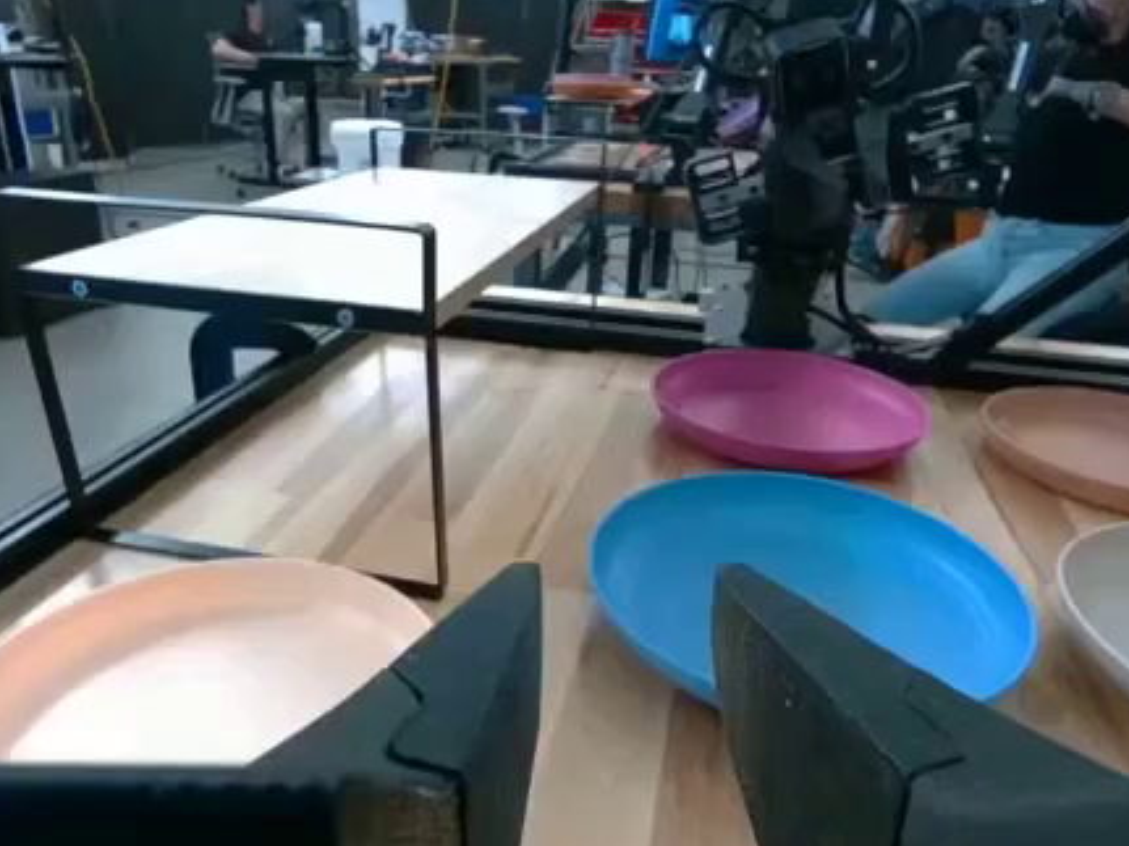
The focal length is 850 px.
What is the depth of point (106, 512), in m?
0.470
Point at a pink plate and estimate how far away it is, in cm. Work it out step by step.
Pixel: (784, 409)
Opposite edges: (656, 396), (927, 426)
Size in pixels = sqrt((927 - 656)**2 + (426 - 396)**2) = 273 px
True size ~ 19.0 cm
Distance from the camera = focal length * true size / size in pixels = 850 * 19.0 / 273 = 59.2 cm
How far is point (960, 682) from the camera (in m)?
0.348
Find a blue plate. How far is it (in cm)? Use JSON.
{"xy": [873, 561], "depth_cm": 43.7}
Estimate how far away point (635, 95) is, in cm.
212.0
